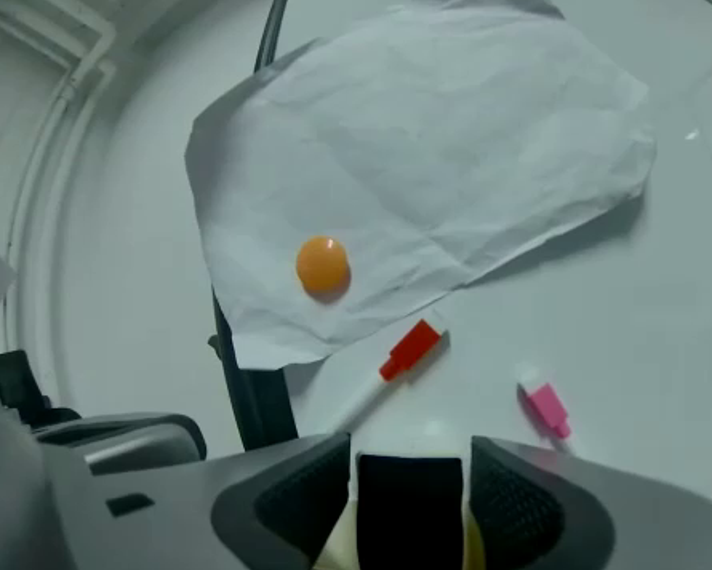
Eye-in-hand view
**Need depth of the spot at (615, 407) from the camera. Use m. Answer in a sentence.**
The scene depth at the spot at (615, 407) is 0.075m.

**Work out whether the spot at (320, 266) or the spot at (252, 213) is the more distant one. Answer in a sentence.**
Between the spot at (320, 266) and the spot at (252, 213), the one lying at greater depth is the spot at (252, 213).

**Of the spot at (213, 364) and the spot at (615, 298), which sits deeper in the scene? Answer in a sentence.**
Comparing the spot at (213, 364) with the spot at (615, 298), the object at greater depth is the spot at (213, 364).

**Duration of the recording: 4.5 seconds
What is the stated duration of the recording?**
4.5 seconds

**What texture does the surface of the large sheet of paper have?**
Creased and wrinkled

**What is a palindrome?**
A palindrome is a word or phrase that reads the same forwards and backwards.

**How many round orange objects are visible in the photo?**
One

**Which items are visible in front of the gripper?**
A sheet of paper, a round orange object and two markers

